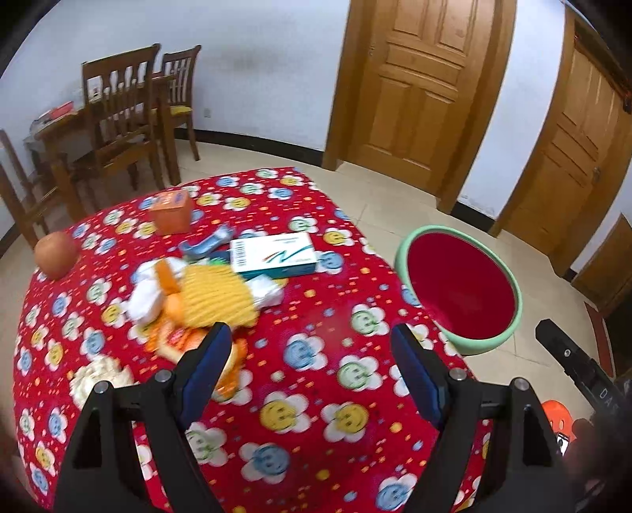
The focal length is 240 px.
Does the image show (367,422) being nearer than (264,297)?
Yes

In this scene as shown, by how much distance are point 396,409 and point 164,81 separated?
1.545 metres

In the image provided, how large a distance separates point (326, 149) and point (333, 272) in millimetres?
1517

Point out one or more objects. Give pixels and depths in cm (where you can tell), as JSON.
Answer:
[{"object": "white-teal box", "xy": [273, 253], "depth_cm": 25.7}, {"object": "red flowered tablecloth", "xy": [308, 355], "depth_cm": 20.5}, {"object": "apple", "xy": [55, 255]}, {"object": "orange packet", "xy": [186, 341], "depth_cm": 17.5}, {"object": "crumpled white paper", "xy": [101, 377]}, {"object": "yellow wrapper", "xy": [217, 296], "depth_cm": 17.9}]

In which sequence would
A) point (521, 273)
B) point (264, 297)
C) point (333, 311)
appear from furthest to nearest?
point (521, 273) > point (333, 311) > point (264, 297)

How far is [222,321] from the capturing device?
0.171m

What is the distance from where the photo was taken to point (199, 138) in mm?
1863

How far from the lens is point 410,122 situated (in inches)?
55.02

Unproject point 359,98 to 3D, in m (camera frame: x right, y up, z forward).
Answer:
(0.324, 1.156, 1.423)

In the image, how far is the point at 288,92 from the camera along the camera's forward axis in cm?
137.2

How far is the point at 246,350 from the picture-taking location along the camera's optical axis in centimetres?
20.1

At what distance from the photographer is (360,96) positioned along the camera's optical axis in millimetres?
1412

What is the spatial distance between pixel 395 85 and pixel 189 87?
4.601 feet

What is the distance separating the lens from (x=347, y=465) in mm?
139

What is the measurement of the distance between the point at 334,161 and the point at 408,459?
1.713 m

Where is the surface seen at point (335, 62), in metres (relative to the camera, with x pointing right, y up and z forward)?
(0.136, 1.230, 1.126)

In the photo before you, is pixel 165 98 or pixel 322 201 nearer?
pixel 322 201

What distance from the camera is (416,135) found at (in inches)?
56.84
